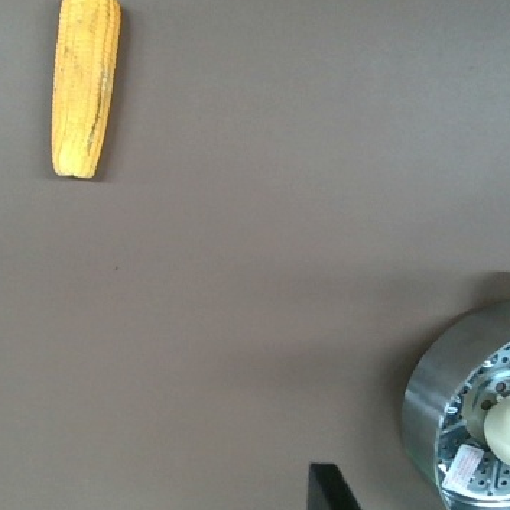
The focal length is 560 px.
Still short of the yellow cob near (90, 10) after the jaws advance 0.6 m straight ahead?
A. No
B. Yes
A
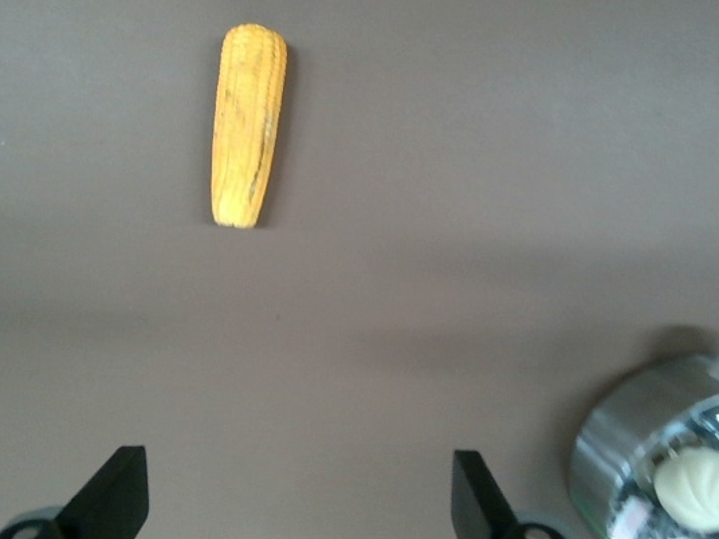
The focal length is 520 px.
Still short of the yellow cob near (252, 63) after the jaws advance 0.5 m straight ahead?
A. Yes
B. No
B
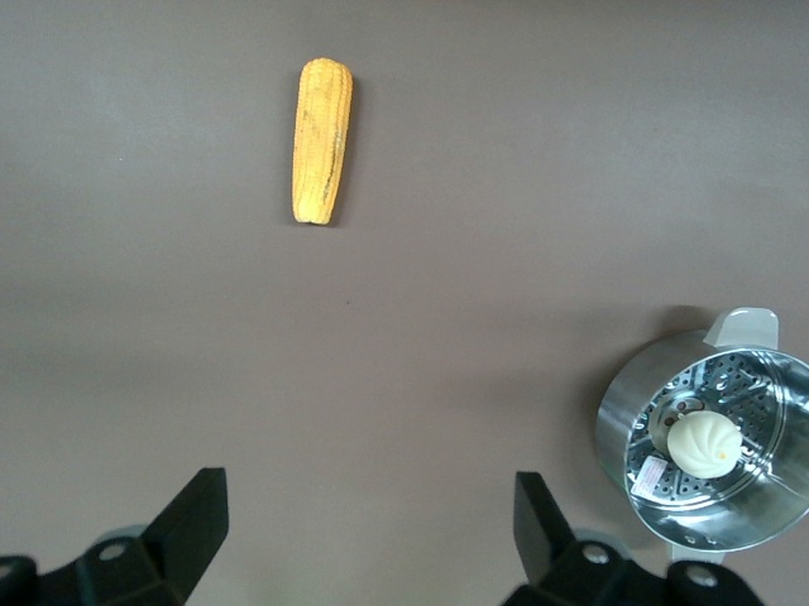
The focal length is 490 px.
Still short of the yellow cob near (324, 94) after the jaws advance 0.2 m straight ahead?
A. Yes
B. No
A
